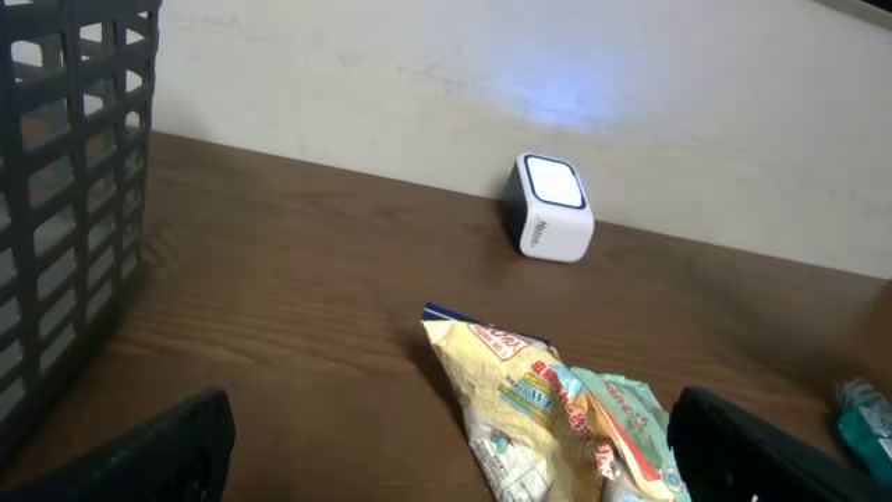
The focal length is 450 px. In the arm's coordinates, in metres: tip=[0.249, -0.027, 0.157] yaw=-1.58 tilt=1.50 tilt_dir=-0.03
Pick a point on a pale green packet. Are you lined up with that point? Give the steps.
Pale green packet: at (623, 395)
Where the gripper would land, going straight down: below the image
Gap right in the image ≈ 0.148 m
Gap up in the image ≈ 0.133 m
Image right, in the arm's axes = (cos(yaw), sin(yaw)) = (cos(-1.58), sin(-1.58)) = (-0.009, -1.000)
Image up, in the arm's axes = (-sin(yaw), cos(yaw)) = (1.000, -0.009)
Move = gap right * image right + gap up * image up = 0.148 * (-0.009, -1.000) + 0.133 * (1.000, -0.009) = (0.132, -0.149) m
Goal = tip + move = (0.249, -0.027) + (0.132, -0.149) = (0.381, -0.176) m
Length of the move = sqrt(0.132^2 + (-0.149)^2) = 0.199 m
Lined up (within 0.02 m)? 0.199 >= 0.02, so no
